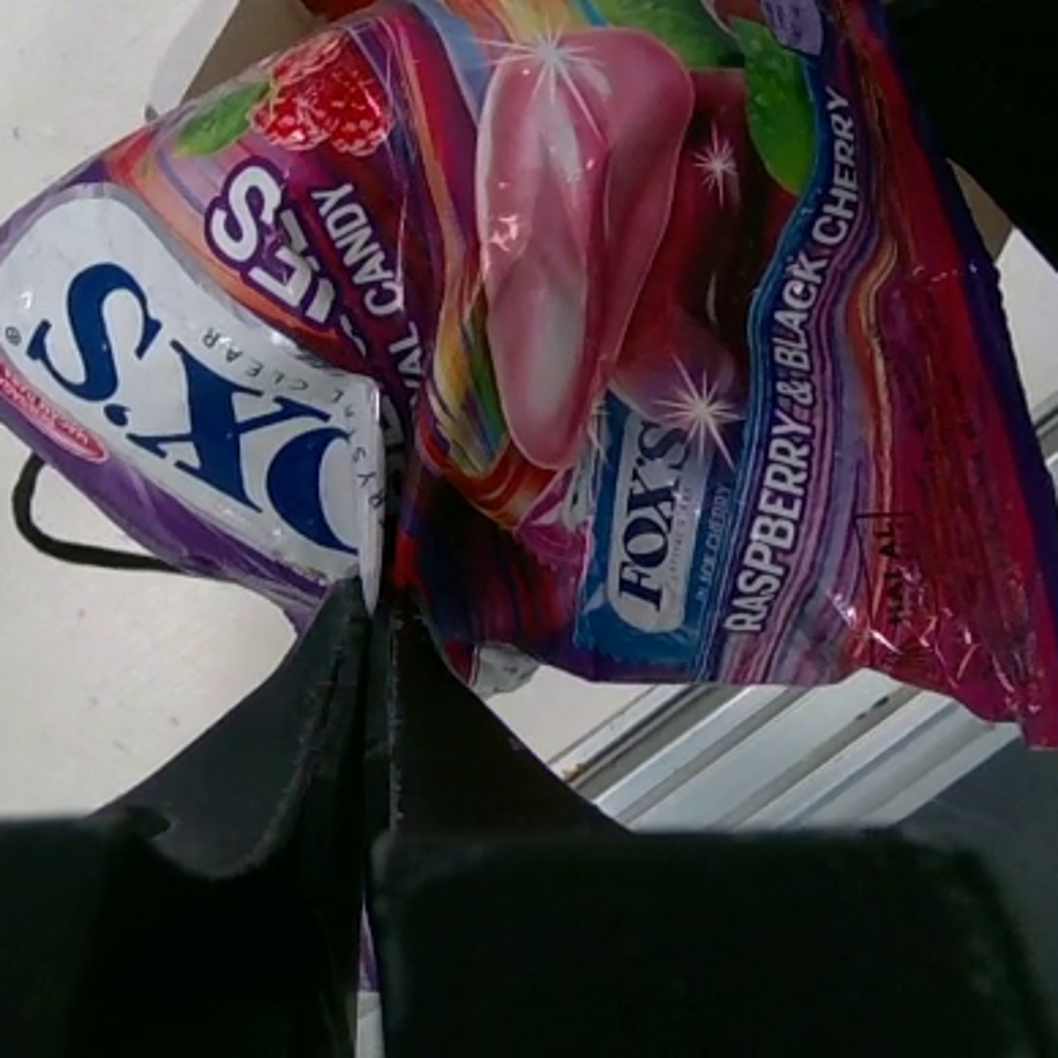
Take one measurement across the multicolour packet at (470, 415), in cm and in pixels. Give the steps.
Real size ≈ 12.0 cm
Edge pixels: (114, 519), (989, 264)
Size in the image = √((989 - 114)² + (519 - 264)²) = 911 px
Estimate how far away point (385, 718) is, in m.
0.094
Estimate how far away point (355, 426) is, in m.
0.126
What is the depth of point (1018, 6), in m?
0.129
